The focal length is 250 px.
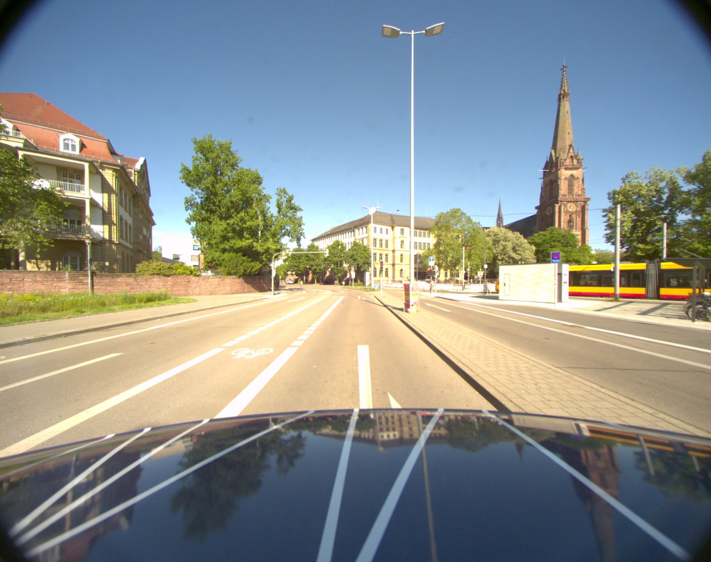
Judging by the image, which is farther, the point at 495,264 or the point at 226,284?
the point at 495,264

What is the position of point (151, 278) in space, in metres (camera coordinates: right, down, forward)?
(-18.92, -0.51, 23.04)

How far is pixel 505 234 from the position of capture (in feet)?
214

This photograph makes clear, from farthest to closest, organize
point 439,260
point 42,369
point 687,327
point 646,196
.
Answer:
point 439,260, point 646,196, point 687,327, point 42,369

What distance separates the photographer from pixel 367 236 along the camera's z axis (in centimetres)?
7718

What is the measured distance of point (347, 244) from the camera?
7984 centimetres

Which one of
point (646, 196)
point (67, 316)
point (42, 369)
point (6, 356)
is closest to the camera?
point (42, 369)

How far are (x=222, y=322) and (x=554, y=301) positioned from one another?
66.9 ft

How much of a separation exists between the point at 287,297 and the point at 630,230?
2189 inches

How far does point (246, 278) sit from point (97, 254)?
16478mm

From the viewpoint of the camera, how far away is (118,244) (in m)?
30.5

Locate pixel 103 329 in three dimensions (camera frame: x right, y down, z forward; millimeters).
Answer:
(-9344, 1693, 9221)

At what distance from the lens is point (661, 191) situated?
4341cm

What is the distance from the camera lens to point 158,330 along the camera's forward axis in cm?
945

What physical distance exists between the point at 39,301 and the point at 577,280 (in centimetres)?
4138

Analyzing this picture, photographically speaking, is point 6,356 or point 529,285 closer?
point 6,356

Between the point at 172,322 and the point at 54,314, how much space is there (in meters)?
5.61

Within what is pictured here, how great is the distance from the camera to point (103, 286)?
20.7 meters

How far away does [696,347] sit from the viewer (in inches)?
254

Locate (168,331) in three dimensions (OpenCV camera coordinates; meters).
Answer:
(-6.99, 1.77, 9.23)

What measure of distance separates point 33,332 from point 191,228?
2944 centimetres

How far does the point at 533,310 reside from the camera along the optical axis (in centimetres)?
1422

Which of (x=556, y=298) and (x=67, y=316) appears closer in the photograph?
(x=67, y=316)
